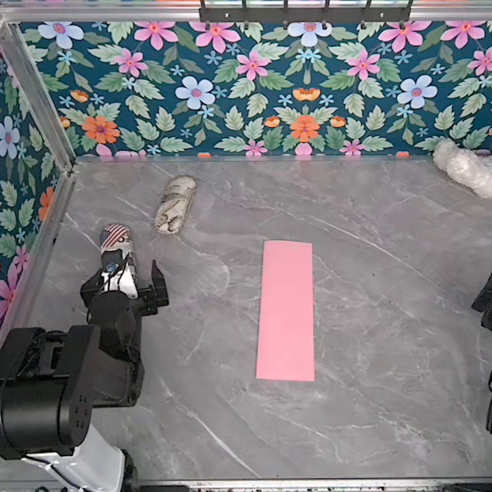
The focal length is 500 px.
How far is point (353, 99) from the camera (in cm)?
113.6
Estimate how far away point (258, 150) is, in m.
1.246
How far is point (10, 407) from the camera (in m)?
0.464
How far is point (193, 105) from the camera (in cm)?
113.6
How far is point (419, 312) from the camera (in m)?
0.973
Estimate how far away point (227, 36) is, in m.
1.008
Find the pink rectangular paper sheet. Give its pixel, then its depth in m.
(285, 346), 0.921 m
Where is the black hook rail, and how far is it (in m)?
(245, 15), 0.927 m
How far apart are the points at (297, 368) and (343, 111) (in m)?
0.588
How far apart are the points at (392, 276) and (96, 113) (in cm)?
76.6
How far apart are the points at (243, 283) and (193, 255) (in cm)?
13.2
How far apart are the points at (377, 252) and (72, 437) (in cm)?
72.5
